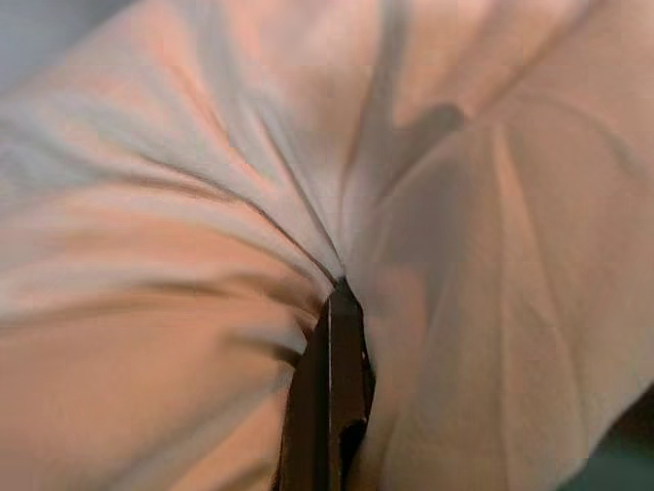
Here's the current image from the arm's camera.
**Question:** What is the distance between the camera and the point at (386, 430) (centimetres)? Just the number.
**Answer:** 6.3

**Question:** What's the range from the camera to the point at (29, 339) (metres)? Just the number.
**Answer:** 0.080

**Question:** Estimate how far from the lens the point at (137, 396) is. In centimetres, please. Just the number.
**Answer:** 7.2

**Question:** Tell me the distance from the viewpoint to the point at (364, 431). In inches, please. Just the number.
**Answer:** 2.6

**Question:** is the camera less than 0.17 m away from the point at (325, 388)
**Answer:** Yes

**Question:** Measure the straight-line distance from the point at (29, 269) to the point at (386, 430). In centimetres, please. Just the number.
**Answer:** 7.8

